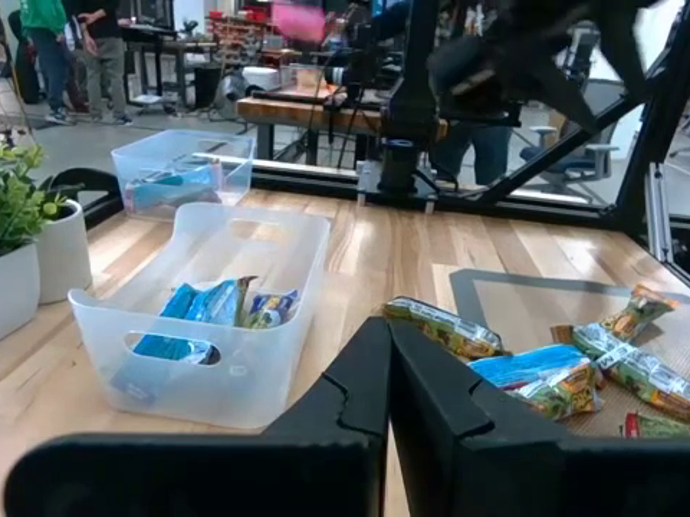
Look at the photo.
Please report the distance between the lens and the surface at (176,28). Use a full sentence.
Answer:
In this image, the depth of the surface at (176,28) is roughly 431.2 centimeters.
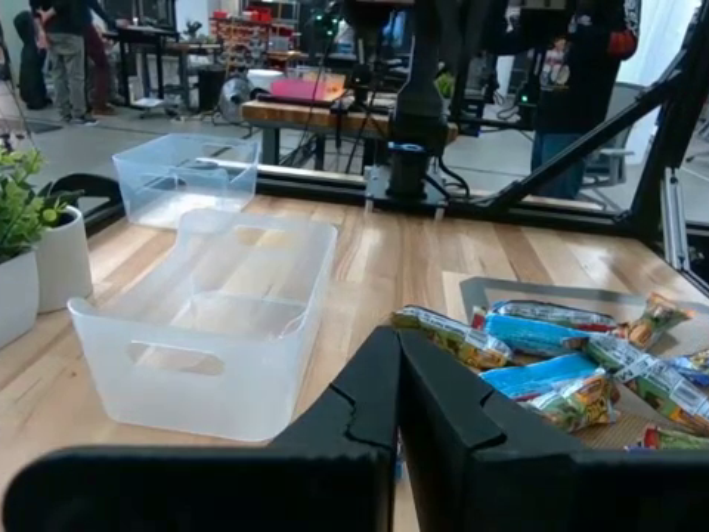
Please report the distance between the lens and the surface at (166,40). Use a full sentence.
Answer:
In this image, the depth of the surface at (166,40) is roughly 428.9 centimeters.
